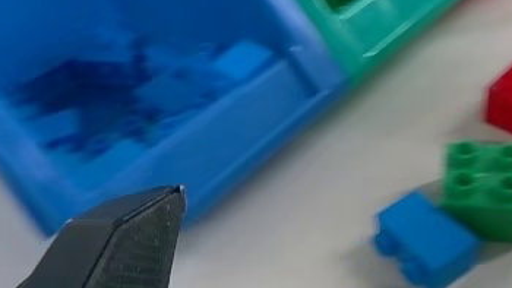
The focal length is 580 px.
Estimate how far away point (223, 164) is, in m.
0.204
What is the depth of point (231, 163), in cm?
20.6
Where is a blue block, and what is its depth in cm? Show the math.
Position in the image: (435, 250)
Opposite edges: (390, 207), (458, 276)
Apparent span = √((458 − 390)² + (276 − 207)²) = 97 px
Real span ≈ 3.3 cm
Depth = focal length × real span ÷ apparent span = 580 × 3.3 ÷ 97 = 19.7 cm
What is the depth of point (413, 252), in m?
0.194
